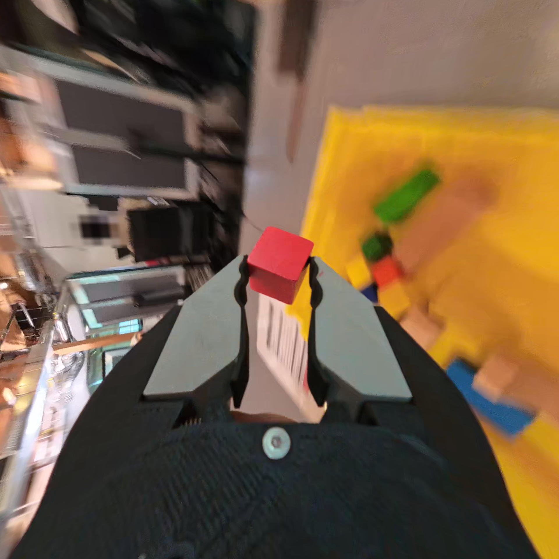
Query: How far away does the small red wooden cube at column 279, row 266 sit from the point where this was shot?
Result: ~12.4 cm
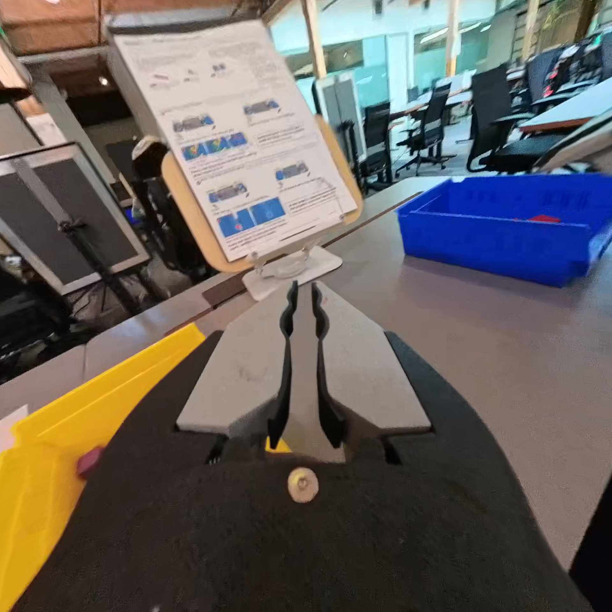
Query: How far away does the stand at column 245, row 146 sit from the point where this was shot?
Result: ~47.3 cm
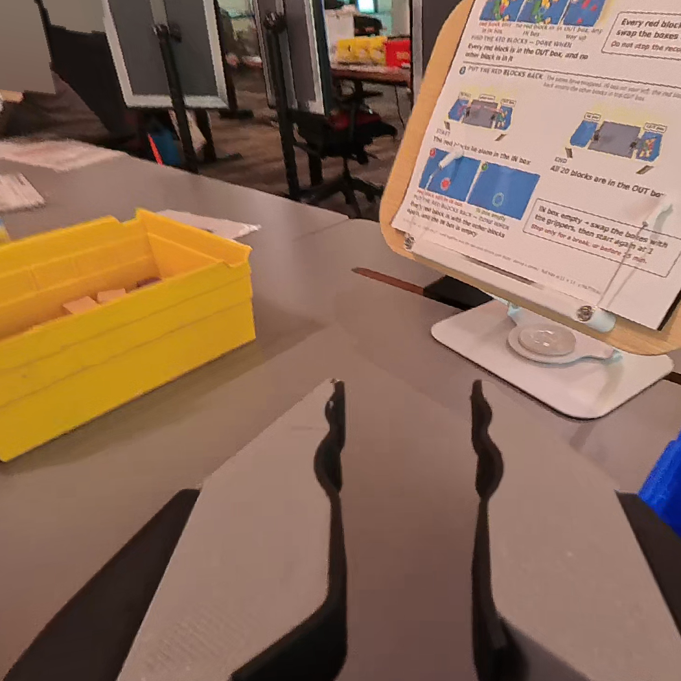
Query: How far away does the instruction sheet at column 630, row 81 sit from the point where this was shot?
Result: ~39.5 cm
